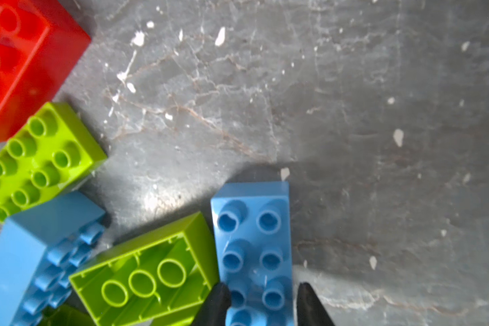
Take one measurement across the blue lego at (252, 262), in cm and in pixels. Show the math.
Physical size ≈ 3.0 cm
Endpoints: (218, 264), (291, 261)
Size in pixels = √((291 - 218)² + (264 - 261)²) = 73 px
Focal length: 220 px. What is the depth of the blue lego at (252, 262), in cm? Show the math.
Depth = focal length × physical size / size in pixels = 220 × 3.0 / 73 = 9.0 cm
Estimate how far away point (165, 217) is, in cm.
11.8
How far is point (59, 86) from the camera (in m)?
0.108
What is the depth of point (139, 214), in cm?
11.9
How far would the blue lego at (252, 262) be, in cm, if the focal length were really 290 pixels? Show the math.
Depth = focal length × physical size / size in pixels = 290 × 3.0 / 73 = 11.9 cm
